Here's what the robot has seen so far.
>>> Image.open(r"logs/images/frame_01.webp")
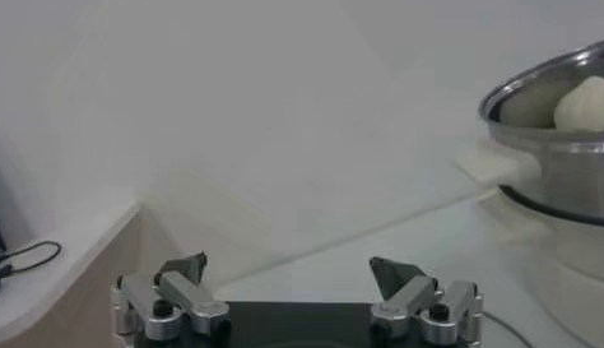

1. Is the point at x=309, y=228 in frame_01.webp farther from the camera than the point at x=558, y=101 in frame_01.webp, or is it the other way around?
point at x=309, y=228 in frame_01.webp
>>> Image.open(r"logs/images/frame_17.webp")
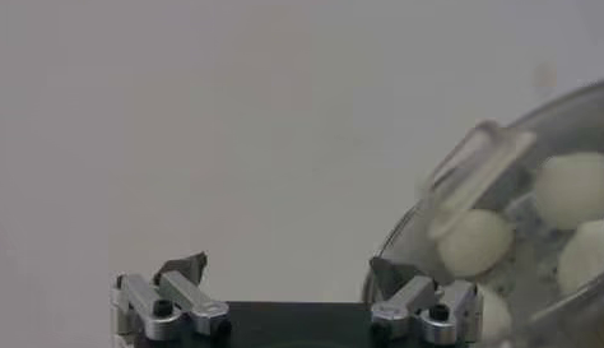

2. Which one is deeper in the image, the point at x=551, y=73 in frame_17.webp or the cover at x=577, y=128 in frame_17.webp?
point at x=551, y=73 in frame_17.webp
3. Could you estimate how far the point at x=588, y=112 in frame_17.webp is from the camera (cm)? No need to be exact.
41
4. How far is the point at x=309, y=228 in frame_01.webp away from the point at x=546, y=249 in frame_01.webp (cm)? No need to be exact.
41
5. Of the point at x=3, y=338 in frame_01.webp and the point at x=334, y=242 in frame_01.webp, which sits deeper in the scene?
point at x=334, y=242 in frame_01.webp
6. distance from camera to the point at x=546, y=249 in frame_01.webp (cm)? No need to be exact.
38
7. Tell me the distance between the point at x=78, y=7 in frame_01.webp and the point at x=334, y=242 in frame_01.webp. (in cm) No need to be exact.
58
